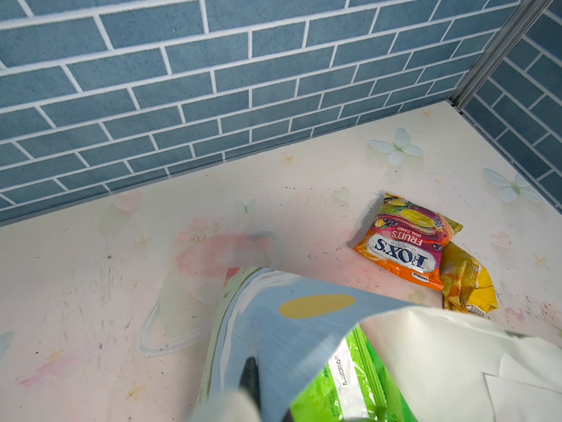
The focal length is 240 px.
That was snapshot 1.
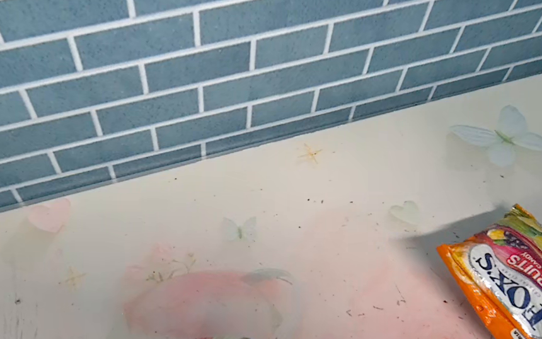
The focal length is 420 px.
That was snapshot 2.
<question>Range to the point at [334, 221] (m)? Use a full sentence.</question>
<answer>The camera's distance to the point at [334, 221] comes out to 0.51 meters.</answer>
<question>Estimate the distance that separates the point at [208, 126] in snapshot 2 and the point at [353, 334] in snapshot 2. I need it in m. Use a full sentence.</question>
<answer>The vector from the point at [208, 126] in snapshot 2 to the point at [353, 334] in snapshot 2 has a length of 0.30 meters.</answer>
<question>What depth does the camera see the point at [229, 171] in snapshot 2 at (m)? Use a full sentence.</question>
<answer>The point at [229, 171] in snapshot 2 appears at a camera distance of 0.55 meters.</answer>
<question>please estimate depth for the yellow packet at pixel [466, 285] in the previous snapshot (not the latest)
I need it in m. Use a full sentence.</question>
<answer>The estimated depth of the yellow packet at pixel [466, 285] in the previous snapshot (not the latest) from the camera is 0.35 meters.</answer>
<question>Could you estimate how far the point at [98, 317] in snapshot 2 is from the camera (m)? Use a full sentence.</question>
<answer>In camera coordinates, the point at [98, 317] in snapshot 2 has a depth of 0.40 meters.</answer>
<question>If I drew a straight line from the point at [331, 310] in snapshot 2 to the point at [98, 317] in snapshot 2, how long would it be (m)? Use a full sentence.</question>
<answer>The point at [331, 310] in snapshot 2 and the point at [98, 317] in snapshot 2 sit about 0.24 meters from each other.</answer>
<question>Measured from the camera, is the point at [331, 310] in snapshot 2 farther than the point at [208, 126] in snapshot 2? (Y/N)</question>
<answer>N.</answer>
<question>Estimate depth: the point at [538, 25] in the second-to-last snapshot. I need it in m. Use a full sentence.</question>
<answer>Along the camera's viewing axis, the point at [538, 25] in the second-to-last snapshot is 0.57 meters out.</answer>
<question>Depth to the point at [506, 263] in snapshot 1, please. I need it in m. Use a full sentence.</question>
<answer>From the lens, the point at [506, 263] in snapshot 1 is about 0.46 meters away.</answer>
